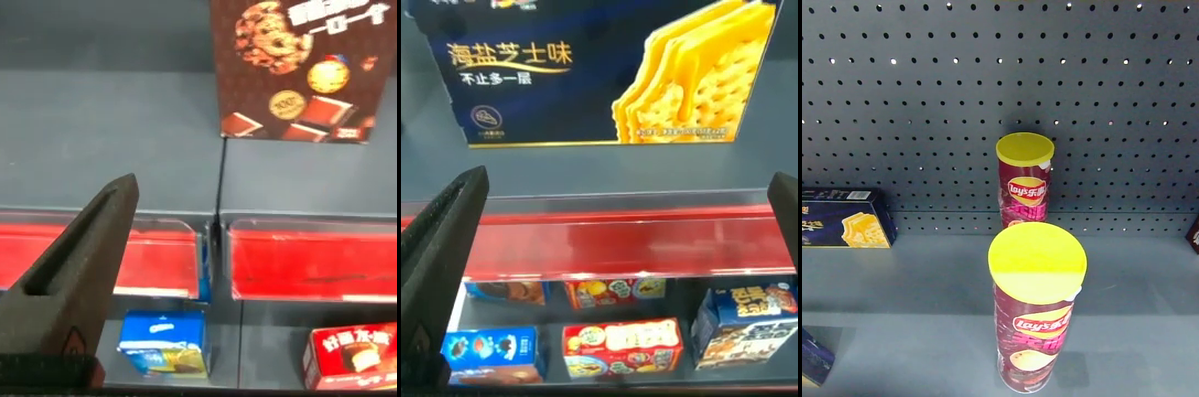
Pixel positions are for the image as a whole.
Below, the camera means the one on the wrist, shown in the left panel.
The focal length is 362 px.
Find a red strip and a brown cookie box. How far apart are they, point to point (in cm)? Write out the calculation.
Red strip: at (343, 265), depth: about 19.5 cm
Brown cookie box: at (299, 66), depth: about 19.3 cm
Gap in the image plane: about 10.9 cm
Depth gap = 19.5 - 19.3 = 0.2 cm
Total distance = sqrt(gap in the image plane^2 + depth gap^2) = sqrt(10.9^2 + 0.2^2) = 10.9 cm
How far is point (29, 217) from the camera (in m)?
0.20
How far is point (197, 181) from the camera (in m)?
0.21
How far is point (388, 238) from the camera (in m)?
0.19
